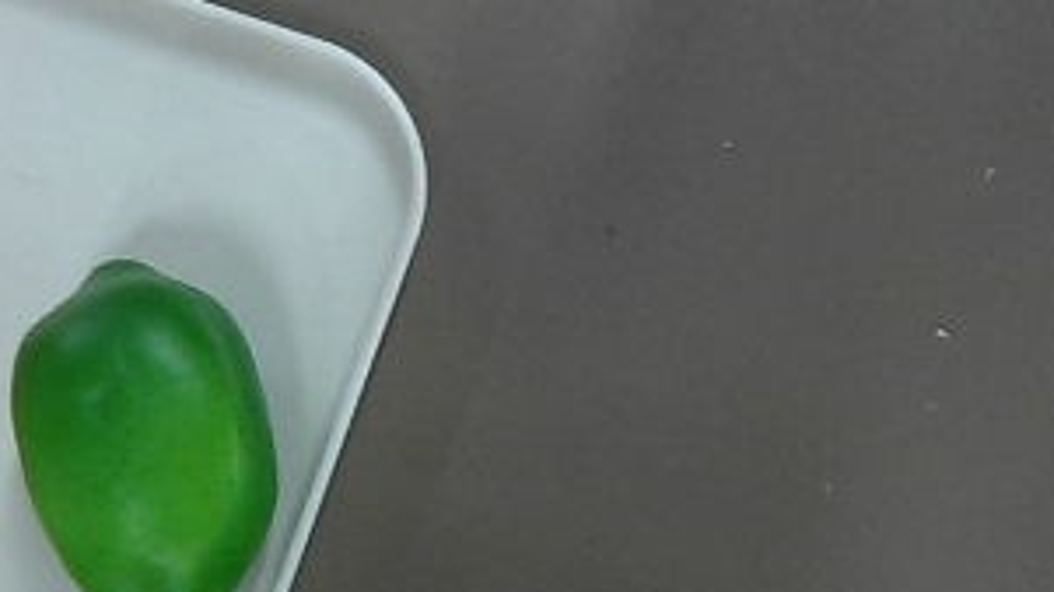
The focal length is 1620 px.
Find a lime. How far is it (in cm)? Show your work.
Location: (141, 436)
Endpoints: (22, 475), (271, 417)
Size in the image = sqrt((271 - 22)^2 + (475 - 417)^2) = 256 px
Real size ≈ 4.9 cm
Distance from the camera = focal length * real size / size in the image = 1620 * 4.9 / 256 = 31.0 cm
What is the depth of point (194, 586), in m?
0.317
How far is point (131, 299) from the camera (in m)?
0.323
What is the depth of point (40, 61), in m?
0.373
